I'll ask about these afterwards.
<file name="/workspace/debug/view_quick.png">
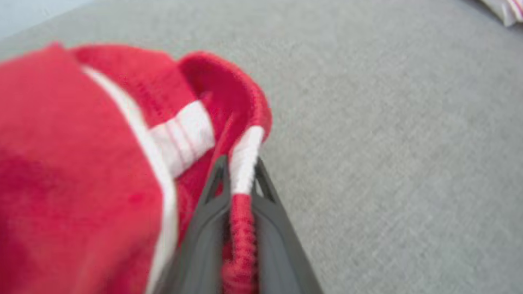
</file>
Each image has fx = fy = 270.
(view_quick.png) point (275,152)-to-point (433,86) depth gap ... 4 cm
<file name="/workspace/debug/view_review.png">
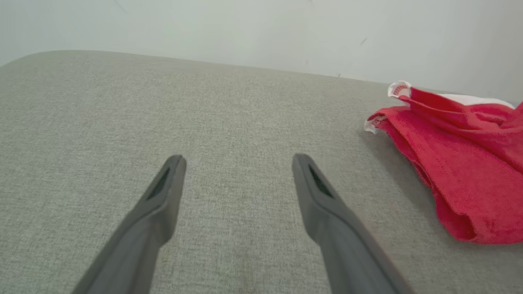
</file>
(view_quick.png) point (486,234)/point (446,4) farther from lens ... point (446,4)
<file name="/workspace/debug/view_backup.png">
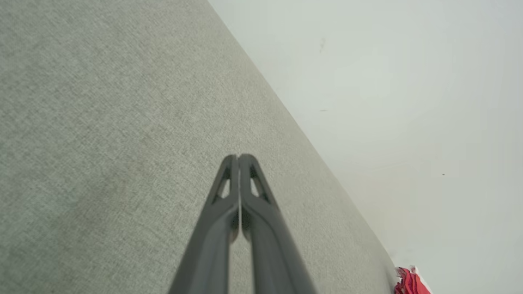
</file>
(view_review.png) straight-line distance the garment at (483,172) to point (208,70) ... 30 cm
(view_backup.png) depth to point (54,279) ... 10 cm
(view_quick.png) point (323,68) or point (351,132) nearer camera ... point (351,132)
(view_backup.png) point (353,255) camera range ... 38 cm
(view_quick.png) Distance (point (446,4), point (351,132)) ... 19 cm
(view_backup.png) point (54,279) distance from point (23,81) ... 9 cm
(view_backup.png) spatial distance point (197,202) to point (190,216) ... 1 cm
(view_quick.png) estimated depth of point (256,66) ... 18 cm
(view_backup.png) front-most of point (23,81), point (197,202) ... point (23,81)
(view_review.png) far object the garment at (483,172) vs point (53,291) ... the garment at (483,172)
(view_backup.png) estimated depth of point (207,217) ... 7 cm
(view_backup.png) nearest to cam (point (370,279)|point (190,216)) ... point (190,216)
